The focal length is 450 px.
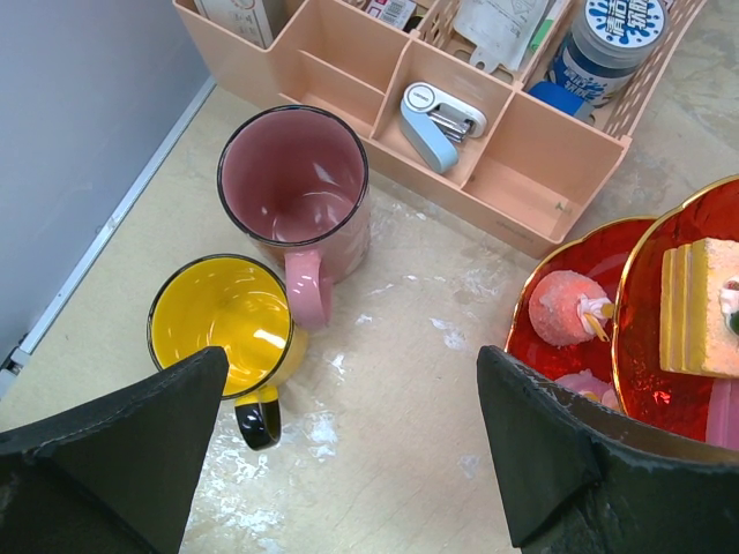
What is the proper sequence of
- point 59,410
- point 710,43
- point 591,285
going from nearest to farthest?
point 591,285
point 59,410
point 710,43

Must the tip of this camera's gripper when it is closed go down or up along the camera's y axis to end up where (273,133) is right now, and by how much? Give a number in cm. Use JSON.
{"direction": "up", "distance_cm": 11.5}

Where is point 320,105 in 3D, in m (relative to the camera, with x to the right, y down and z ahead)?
(-0.047, -0.150, 0.382)

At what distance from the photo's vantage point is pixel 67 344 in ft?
1.152

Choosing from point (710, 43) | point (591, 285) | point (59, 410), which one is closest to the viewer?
point (591, 285)

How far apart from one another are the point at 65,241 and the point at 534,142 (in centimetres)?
39.7

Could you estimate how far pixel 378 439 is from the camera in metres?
0.336

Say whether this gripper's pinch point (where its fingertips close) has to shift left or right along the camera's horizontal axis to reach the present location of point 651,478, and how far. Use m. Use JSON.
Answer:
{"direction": "right", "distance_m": 0.044}

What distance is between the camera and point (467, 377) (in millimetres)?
346

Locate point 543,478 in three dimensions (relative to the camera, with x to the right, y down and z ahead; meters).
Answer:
(0.035, 0.041, 0.092)

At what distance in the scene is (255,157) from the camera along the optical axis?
0.281 metres

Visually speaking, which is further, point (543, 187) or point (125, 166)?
point (125, 166)

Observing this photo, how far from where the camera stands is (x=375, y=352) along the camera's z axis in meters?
0.350

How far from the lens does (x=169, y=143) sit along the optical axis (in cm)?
41.0

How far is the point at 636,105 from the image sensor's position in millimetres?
311

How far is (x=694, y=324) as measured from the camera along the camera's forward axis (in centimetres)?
21.2

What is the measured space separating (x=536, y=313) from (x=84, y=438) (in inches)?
11.84

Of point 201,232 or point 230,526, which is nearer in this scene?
point 230,526

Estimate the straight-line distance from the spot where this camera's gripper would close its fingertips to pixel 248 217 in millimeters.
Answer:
168

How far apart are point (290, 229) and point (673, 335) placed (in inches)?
10.57

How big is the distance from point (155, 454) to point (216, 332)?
25.2cm

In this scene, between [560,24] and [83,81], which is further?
[560,24]

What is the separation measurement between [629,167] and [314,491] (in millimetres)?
371

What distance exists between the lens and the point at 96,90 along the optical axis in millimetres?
354

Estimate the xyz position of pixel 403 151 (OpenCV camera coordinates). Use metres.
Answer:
(0.023, -0.103, 0.358)

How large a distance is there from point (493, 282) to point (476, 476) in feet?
0.487

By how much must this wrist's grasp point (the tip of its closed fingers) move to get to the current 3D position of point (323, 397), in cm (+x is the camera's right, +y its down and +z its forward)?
(-3.1, 6.4, 19.4)
